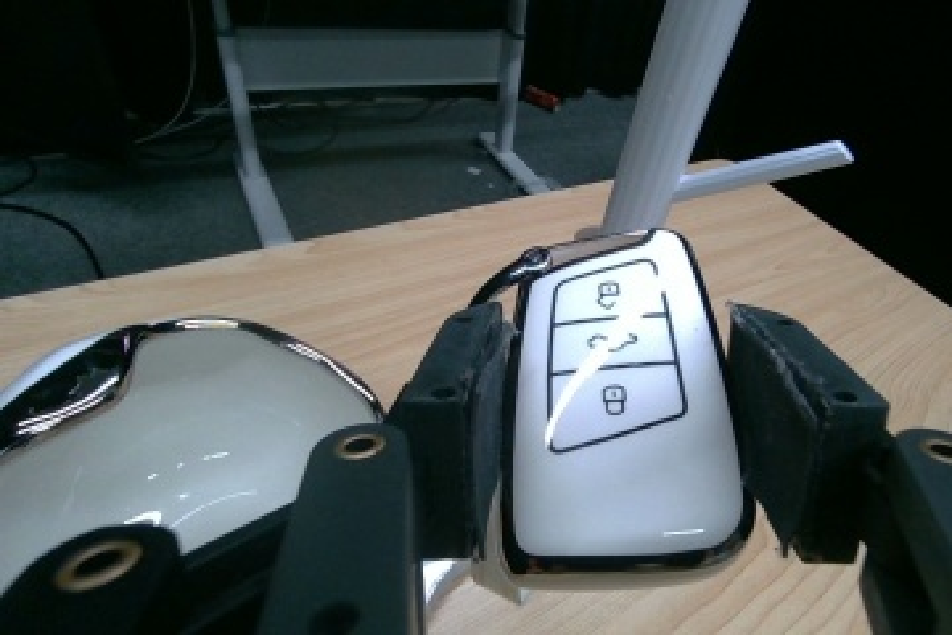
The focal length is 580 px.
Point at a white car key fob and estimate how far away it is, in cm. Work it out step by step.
Pixel: (628, 504)
Edge pixels: (508, 416), (725, 403)
Apparent size = sqrt((725 - 508)**2 + (416 - 403)**2) = 217 px
Real size ~ 3.5 cm
Distance = focal length * real size / apparent size = 580 * 3.5 / 217 = 9.4 cm
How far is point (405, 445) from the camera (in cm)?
6.7
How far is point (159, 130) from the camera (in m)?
1.585
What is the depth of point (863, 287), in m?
0.509
